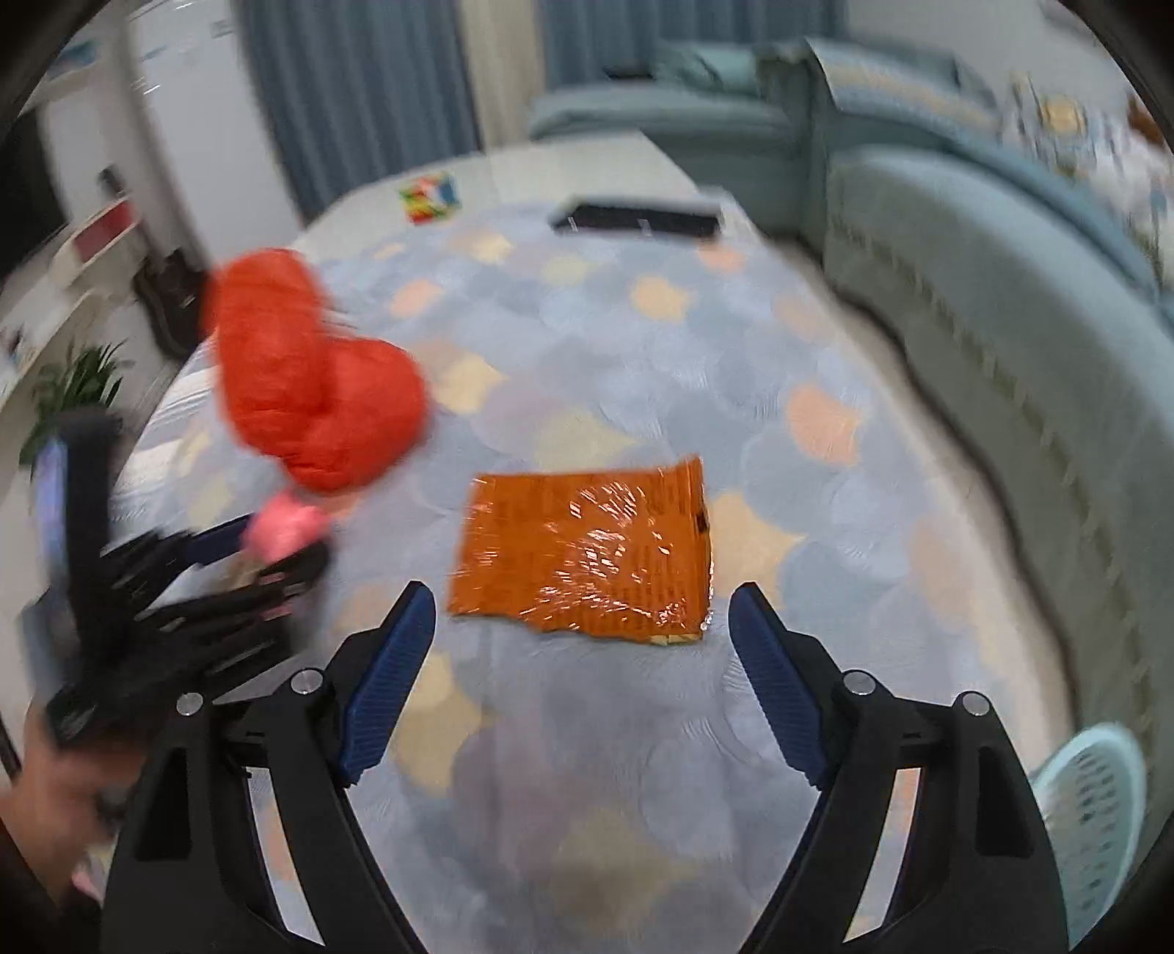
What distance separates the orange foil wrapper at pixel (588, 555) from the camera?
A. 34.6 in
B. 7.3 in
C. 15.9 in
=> B
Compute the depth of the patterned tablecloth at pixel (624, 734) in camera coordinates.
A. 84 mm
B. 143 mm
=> B
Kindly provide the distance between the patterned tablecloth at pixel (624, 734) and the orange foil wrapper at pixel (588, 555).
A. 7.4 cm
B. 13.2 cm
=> A
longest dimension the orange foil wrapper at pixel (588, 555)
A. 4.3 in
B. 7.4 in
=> A
